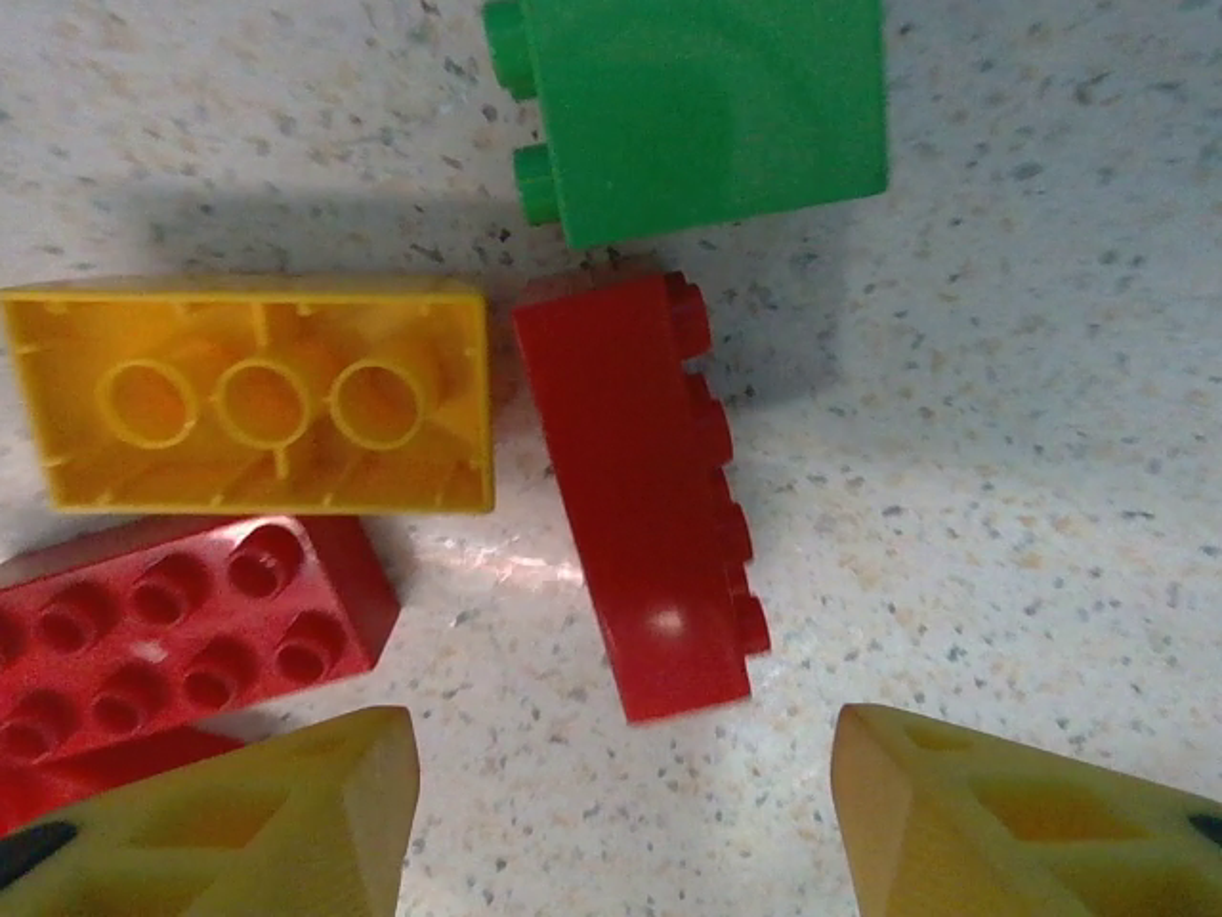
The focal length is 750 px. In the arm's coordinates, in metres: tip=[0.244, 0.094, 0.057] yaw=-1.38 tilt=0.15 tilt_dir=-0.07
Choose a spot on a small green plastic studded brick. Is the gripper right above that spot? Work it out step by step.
Small green plastic studded brick: pixel (697, 113)
Going straight down, the gripper lands at: (620, 673)
Error right in the picture ~ 0.009 m
Error up in the picture ~ 0.074 m
Picture right, in the arm's axes = (cos(yaw), sin(yaw)) = (cos(-1.38), sin(-1.38)) = (0.190, -0.982)
Picture up, in the arm's axes = (-sin(yaw), cos(yaw)) = (0.982, 0.190)
Move = error right * picture right + error up * picture up = 0.009 * (0.190, -0.982) + 0.074 * (0.982, 0.190) = (0.074, 0.005) m
New position = tip + move = (0.244, 0.094) + (0.074, 0.005) = (0.318, 0.099) m
Length of the move = sqrt(0.074**2 + 0.005**2) = 0.074 m
Lined up (within 0.02 m)? 0.074 >= 0.02, so no
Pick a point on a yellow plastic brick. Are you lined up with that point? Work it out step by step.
Yellow plastic brick: pixel (184, 392)
Going straight down, the gripper lands at: (620, 673)
Error right in the picture ~ -0.059 m
Error up in the picture ~ 0.040 m
Picture right, in the arm's axes = (cos(yaw), sin(yaw)) = (cos(-1.38), sin(-1.38)) = (0.190, -0.982)
Picture up, in the arm's axes = (-sin(yaw), cos(yaw)) = (0.982, 0.190)
Move = error right * picture right + error up * picture up = -0.059 * (0.190, -0.982) + 0.040 * (0.982, 0.190) = (0.028, 0.066) m
New position = tip + move = (0.244, 0.094) + (0.028, 0.066) = (0.272, 0.160) m
Length of the move = sqrt(0.028**2 + 0.066**2) = 0.072 m
Lined up (within 0.02 m)? 0.072 >= 0.02, so no
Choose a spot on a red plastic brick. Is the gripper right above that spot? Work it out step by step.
Red plastic brick: pixel (634, 425)
Going straight down, the gripper lands at: (620, 673)
Error right in the picture ~ 0.002 m
Error up in the picture ~ 0.037 m
Picture right, in the arm's axes = (cos(yaw), sin(yaw)) = (cos(-1.38), sin(-1.38)) = (0.190, -0.982)
Picture up, in the arm's axes = (-sin(yaw), cos(yaw)) = (0.982, 0.190)
Move = error right * picture right + error up * picture up = 0.002 * (0.190, -0.982) + 0.037 * (0.982, 0.190) = (0.037, 0.005) m
New position = tip + move = (0.244, 0.094) + (0.037, 0.005) = (0.281, 0.099) m
Length of the move = sqrt(0.037**2 + 0.005**2) = 0.037 m
Lined up (within 0.02 m)? 0.037 >= 0.02, so no
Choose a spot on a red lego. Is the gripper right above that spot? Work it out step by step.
Red lego: pixel (31, 791)
Going straight down, the gripper lands at: (620, 673)
Error right in the picture ~ -0.104 m
Error up in the picture ~ -0.032 m
Picture right, in the arm's axes = (cos(yaw), sin(yaw)) = (cos(-1.38), sin(-1.38)) = (0.190, -0.982)
Picture up, in the arm's axes = (-sin(yaw), cos(yaw)) = (0.982, 0.190)
Move = error right * picture right + error up * picture up = -0.104 * (0.190, -0.982) + (-0.032) * (0.982, 0.190) = (-0.051, 0.096) m
New position = tip + move = (0.244, 0.094) + (-0.051, 0.096) = (0.193, 0.190) m
Length of the move = sqrt((-0.051)**2 + 0.096**2) = 0.109 m
Lined up (within 0.02 m)? 0.109 >= 0.02, so no
